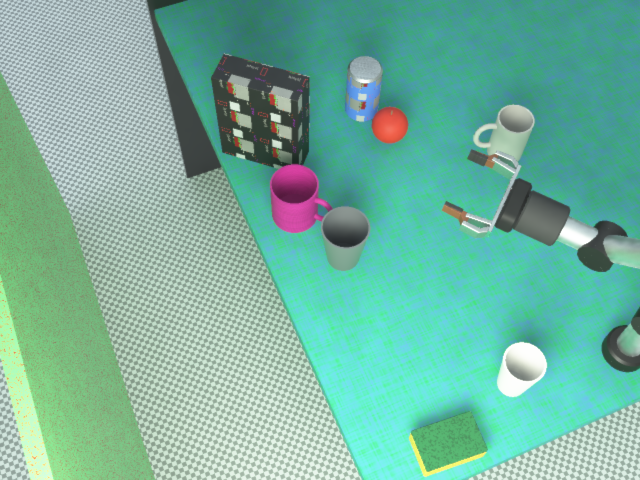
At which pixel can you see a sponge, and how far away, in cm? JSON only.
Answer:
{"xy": [447, 443], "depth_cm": 121.0}

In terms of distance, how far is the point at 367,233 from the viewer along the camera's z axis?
1.32 meters

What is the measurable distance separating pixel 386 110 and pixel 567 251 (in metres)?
0.42

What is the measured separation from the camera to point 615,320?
53.39 inches

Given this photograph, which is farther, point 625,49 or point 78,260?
point 78,260

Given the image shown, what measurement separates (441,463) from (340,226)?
43.3cm

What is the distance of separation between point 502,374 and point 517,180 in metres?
0.31

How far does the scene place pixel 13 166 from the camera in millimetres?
1327

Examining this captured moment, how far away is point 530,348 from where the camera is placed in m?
1.24

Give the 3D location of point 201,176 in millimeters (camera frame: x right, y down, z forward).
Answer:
(-339, -182, 2260)

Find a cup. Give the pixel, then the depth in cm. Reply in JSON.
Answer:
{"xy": [521, 367], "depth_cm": 128.5}

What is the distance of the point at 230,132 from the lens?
4.759 ft

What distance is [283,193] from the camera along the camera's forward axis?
4.777 feet

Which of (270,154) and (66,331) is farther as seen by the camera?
(270,154)

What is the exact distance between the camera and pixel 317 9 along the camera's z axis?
1712mm

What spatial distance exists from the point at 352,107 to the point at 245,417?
2.701 feet

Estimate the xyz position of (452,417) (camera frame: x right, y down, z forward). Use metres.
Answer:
(0.207, 0.277, 1.230)

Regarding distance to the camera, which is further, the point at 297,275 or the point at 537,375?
the point at 297,275

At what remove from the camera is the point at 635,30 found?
169.7 cm
